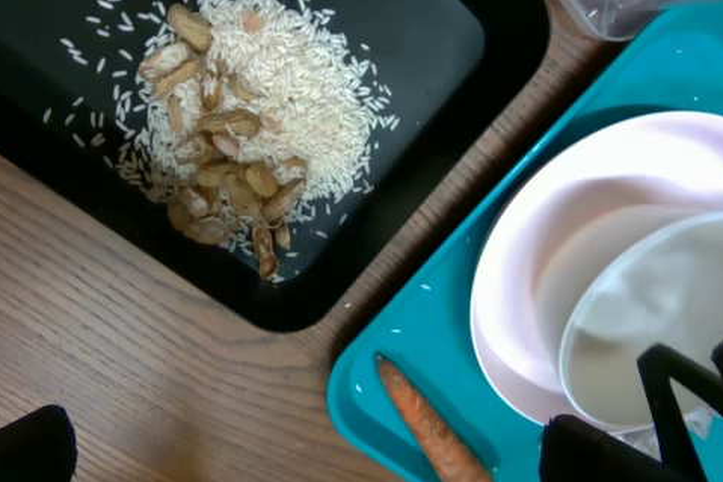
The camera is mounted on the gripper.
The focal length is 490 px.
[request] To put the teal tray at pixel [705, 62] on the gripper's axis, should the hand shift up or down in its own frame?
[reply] Up.
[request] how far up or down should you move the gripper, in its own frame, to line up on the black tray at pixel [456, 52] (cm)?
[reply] Up: 5.8 cm.
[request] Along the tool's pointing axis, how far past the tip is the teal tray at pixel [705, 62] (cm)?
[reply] Approximately 19.2 cm.
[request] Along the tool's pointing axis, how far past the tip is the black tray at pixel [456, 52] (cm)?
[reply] Approximately 18.3 cm.
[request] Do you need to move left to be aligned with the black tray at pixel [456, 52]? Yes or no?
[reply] No.
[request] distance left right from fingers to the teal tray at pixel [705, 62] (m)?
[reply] Right: 0.199 m.
